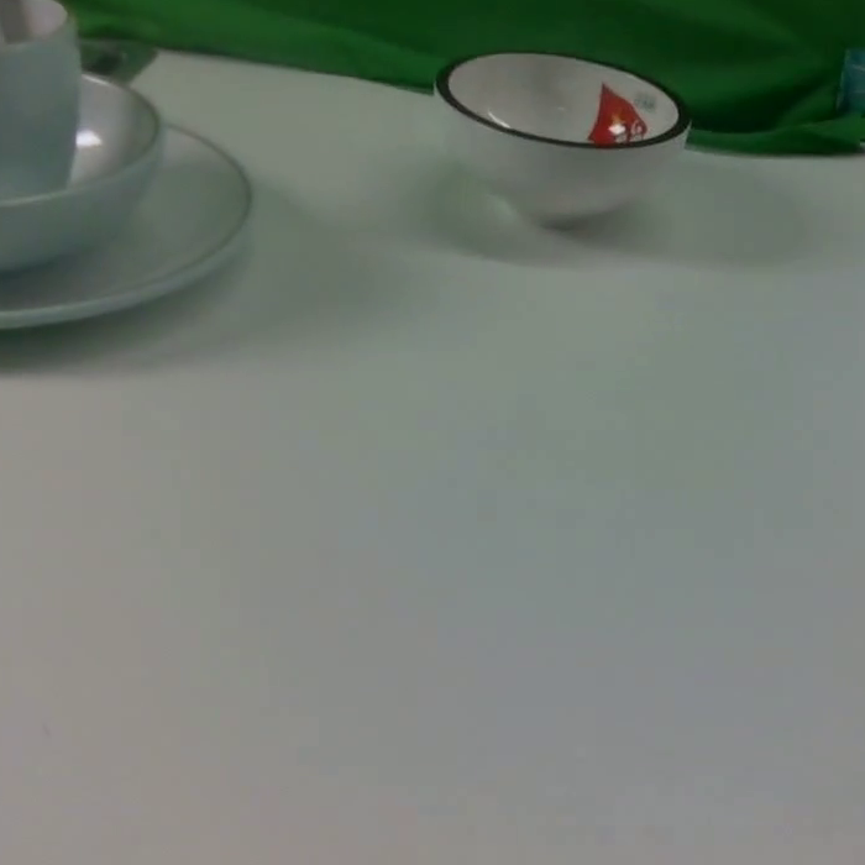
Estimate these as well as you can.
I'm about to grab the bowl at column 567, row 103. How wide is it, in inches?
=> About 3.9 inches
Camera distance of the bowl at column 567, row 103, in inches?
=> About 21.5 inches
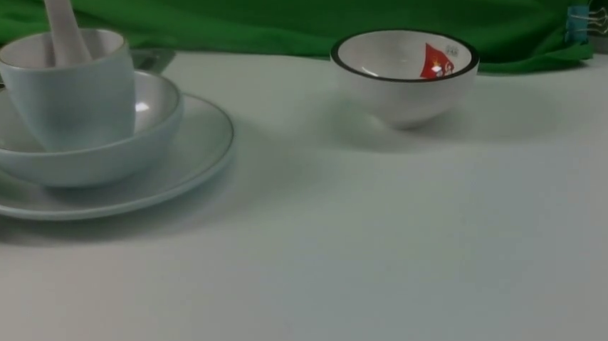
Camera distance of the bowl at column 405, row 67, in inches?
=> About 21.5 inches
